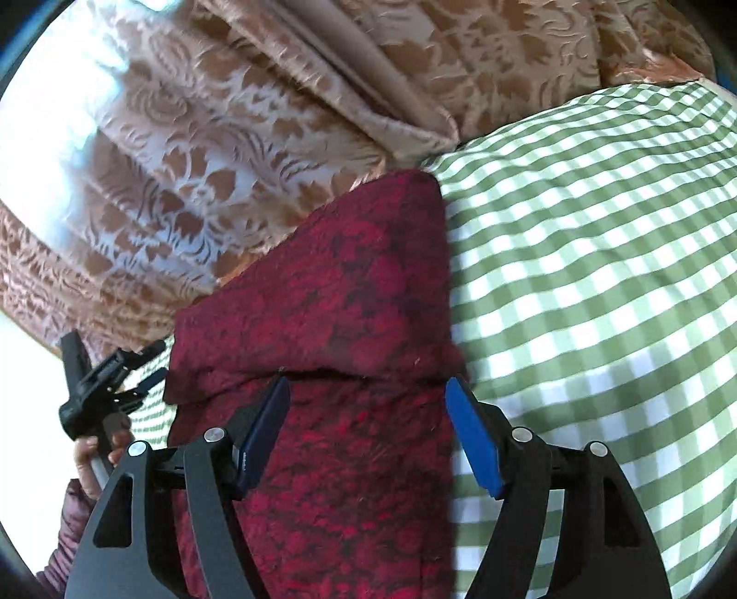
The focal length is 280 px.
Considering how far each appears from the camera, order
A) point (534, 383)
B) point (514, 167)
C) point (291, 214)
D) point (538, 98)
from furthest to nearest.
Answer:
point (291, 214) > point (538, 98) > point (514, 167) > point (534, 383)

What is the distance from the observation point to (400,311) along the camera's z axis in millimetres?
170

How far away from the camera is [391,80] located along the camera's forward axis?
8.73 inches

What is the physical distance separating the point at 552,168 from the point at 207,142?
0.390 m

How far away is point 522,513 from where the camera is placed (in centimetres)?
4.4

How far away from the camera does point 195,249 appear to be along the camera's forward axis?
0.420m

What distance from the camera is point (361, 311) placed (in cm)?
18.2

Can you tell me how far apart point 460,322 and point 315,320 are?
103 mm

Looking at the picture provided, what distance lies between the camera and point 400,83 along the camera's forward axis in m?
0.225

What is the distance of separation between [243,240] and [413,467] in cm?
45.3

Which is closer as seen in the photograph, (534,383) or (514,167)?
(534,383)

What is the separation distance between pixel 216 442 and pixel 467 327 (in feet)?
0.534

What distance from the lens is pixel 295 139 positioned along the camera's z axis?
308 mm

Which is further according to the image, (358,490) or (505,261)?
(505,261)

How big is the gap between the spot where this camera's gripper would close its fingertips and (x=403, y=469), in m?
0.055

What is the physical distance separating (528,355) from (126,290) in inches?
26.19

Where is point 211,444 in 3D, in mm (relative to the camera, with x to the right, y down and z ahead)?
(-45, 39, 65)

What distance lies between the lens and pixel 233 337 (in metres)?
0.256

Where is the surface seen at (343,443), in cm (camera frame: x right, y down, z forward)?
(-1.6, 8.6, 16.7)

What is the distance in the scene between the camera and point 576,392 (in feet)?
0.382

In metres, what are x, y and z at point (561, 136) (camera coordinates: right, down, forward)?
(0.190, -0.169, 0.194)

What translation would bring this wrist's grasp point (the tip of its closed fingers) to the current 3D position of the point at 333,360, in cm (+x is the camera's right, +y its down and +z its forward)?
(-2.4, -0.3, 4.8)

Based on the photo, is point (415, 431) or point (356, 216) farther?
point (356, 216)

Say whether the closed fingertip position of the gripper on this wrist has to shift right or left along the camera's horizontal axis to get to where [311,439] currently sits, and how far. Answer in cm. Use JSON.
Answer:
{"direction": "left", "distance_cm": 4.2}

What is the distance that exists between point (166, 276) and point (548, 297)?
0.613m

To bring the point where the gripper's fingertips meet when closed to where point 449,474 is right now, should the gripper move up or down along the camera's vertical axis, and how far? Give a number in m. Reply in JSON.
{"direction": "down", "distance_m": 0.054}

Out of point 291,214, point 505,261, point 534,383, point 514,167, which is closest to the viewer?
point 534,383
